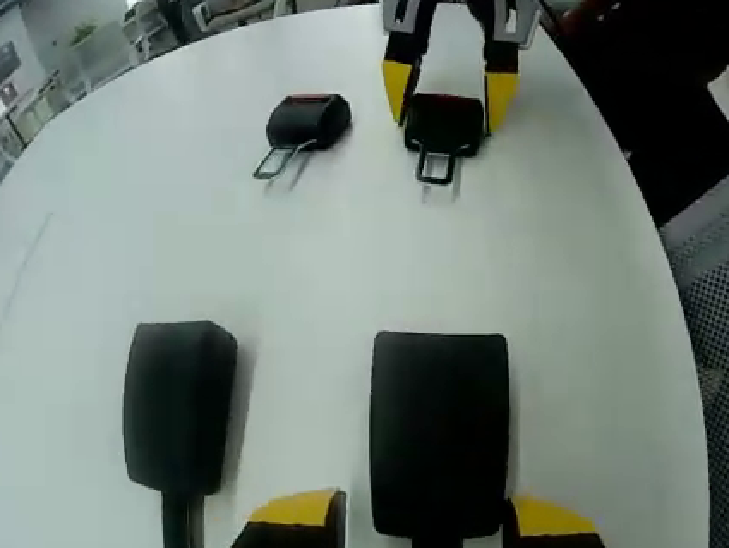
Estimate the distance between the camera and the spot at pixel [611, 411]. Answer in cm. Roughly 12.4 centimeters from the viewpoint.
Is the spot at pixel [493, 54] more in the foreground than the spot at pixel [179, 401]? no
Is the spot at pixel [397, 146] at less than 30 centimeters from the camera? yes
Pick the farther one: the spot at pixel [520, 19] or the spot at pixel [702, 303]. The spot at pixel [520, 19] sits farther back.
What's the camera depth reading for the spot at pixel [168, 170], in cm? Around 26.2 centimeters.
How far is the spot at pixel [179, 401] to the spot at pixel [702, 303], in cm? Best guess: 27.7 centimeters.
